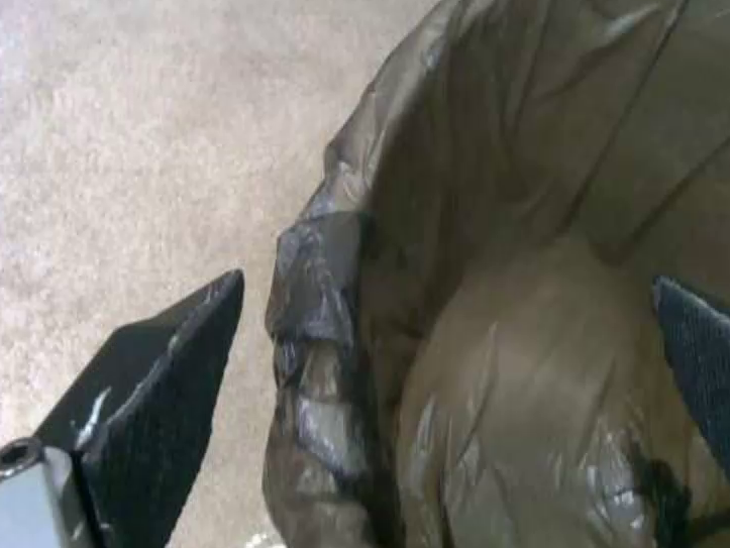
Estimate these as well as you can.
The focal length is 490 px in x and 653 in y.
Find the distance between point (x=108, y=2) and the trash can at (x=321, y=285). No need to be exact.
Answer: 47 centimeters.
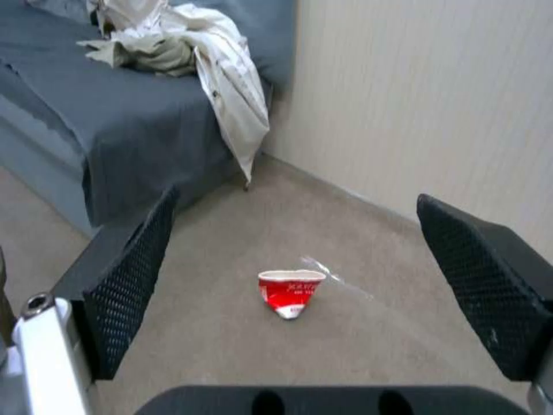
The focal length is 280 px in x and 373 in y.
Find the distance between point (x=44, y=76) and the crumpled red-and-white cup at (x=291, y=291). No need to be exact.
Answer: 72 centimeters.
